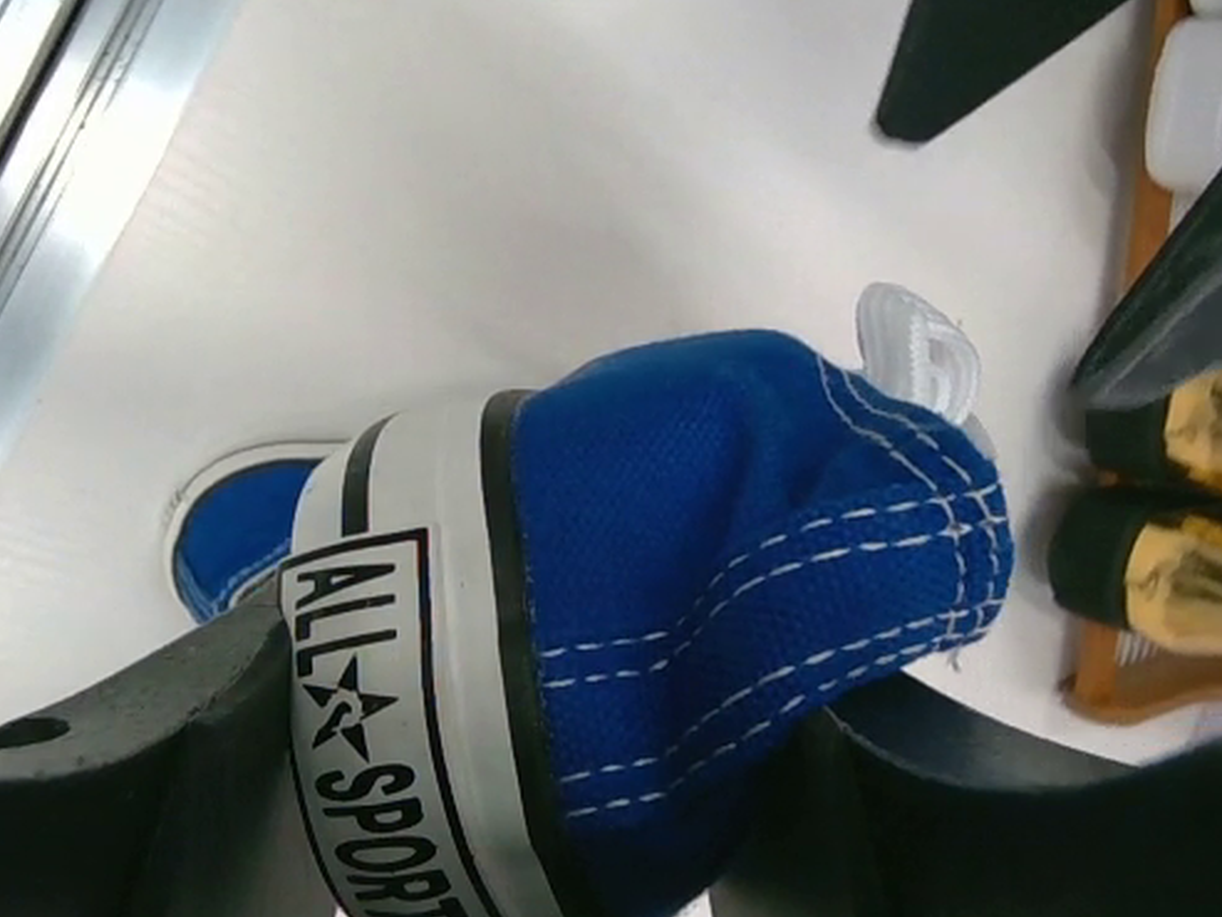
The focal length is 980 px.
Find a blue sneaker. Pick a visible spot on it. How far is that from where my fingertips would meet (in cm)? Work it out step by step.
Where the fingertips would meet: at (525, 549), depth ≈ 14.9 cm
Blue sneaker: at (568, 601), depth ≈ 9.9 cm
Ahead = object depth - fingertip depth = 9.9 - 14.9 = -5.0 cm
Right of the fingertips ≈ 0.6 cm
Down from the fingertips ≈ -0.1 cm
Distance = √(ahead² + right² + down²) = √((-5.0)² + 0.6² + (-0.1)²) = 5.0 cm
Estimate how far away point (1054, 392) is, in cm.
50.8
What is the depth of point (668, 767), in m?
0.10
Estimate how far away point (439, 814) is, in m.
0.10
